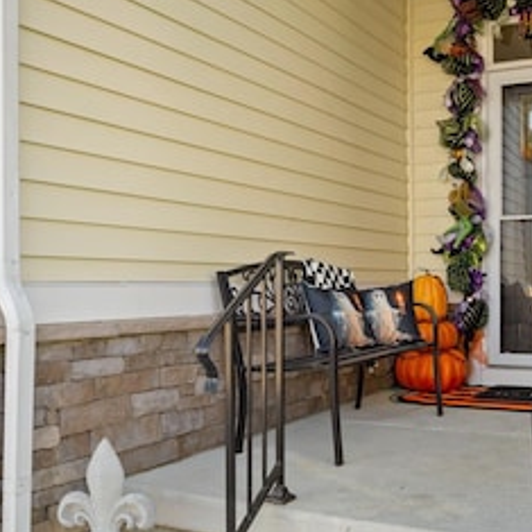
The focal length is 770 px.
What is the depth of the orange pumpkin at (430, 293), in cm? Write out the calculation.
Endpoints: (425, 272), (425, 319)
Real size ≈ 31.1 cm
Size in pixels = 319 − 272 = 47 px
Depth = focal length × real size ÷ size in pixels = 770 × 31.1 ÷ 47 = 509.5 cm
